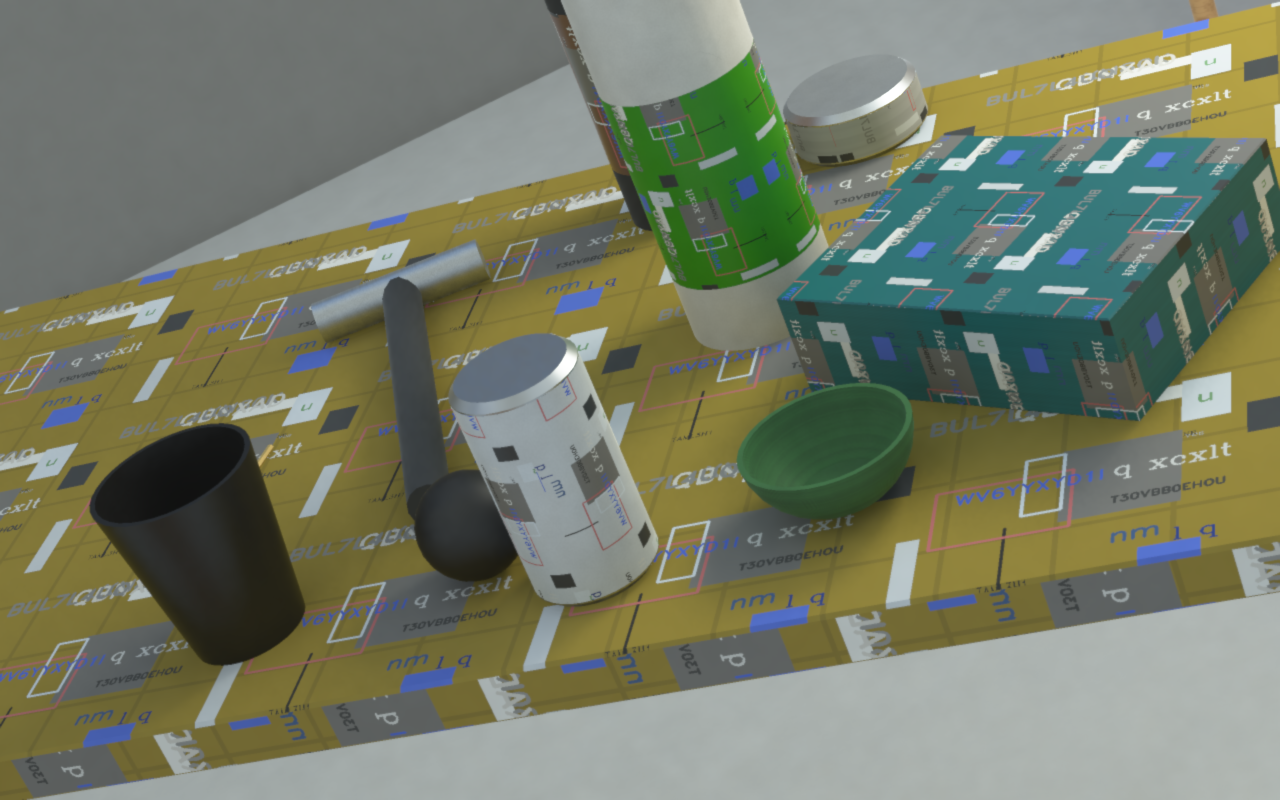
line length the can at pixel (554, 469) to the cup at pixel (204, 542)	0.2 m
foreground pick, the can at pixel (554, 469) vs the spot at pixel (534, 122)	the can at pixel (554, 469)
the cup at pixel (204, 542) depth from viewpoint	1.3 m
